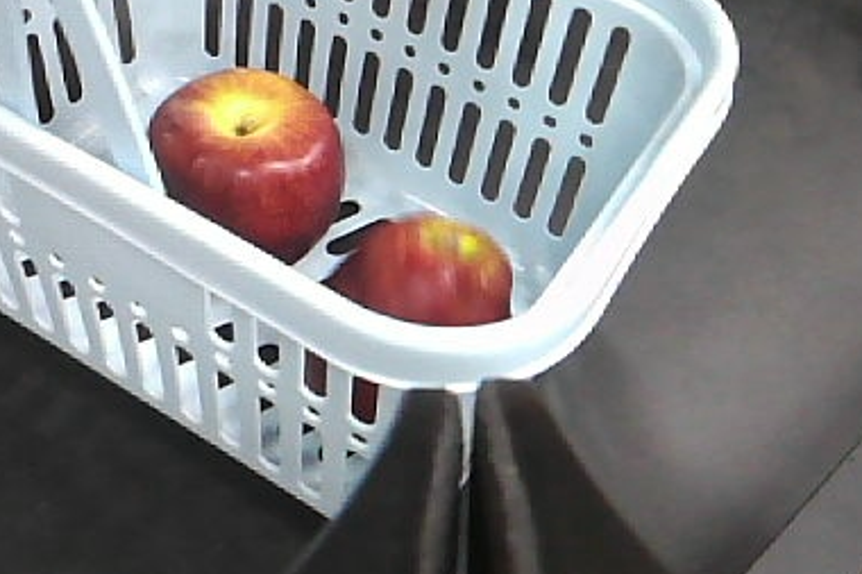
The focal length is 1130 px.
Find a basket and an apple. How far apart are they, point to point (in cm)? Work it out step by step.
Basket: pixel (522, 78), depth ≈ 46.0 cm
Apple: pixel (246, 141), depth ≈ 41.0 cm
Offset in the image plane ≈ 10.7 cm
Depth offset = 46.0 - 41.0 = 5.0 cm
Distance = sqrt(offset in the image plane^2 + depth offset^2) = sqrt(10.7^2 + 5.0^2) = 11.8 cm
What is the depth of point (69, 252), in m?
0.340
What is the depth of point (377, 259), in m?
0.371
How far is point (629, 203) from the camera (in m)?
0.319
